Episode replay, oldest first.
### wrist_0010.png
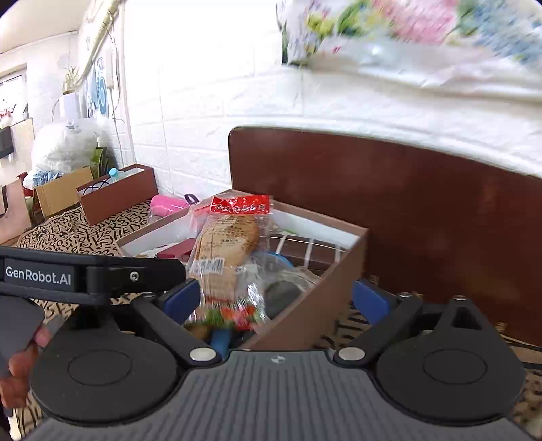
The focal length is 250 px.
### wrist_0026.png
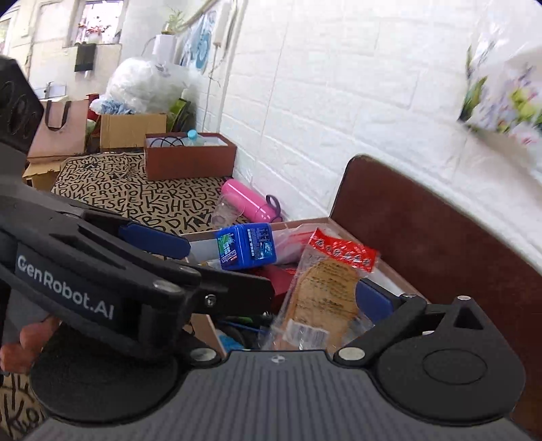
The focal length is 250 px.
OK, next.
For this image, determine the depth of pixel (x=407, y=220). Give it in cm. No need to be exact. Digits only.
32
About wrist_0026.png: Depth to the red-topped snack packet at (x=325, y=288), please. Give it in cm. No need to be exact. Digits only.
27
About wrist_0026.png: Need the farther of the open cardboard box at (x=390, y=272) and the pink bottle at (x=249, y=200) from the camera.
pink bottle
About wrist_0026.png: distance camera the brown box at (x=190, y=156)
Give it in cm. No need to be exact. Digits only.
69
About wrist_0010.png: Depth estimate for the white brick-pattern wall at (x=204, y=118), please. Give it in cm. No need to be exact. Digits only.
51
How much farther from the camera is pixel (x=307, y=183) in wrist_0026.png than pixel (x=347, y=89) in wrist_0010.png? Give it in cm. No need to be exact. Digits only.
21
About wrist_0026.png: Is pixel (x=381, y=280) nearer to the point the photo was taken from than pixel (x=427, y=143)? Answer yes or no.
no
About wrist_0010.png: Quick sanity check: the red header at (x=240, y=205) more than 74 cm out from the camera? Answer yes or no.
no
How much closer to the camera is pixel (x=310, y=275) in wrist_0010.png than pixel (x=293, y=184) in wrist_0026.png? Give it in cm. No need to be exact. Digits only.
27
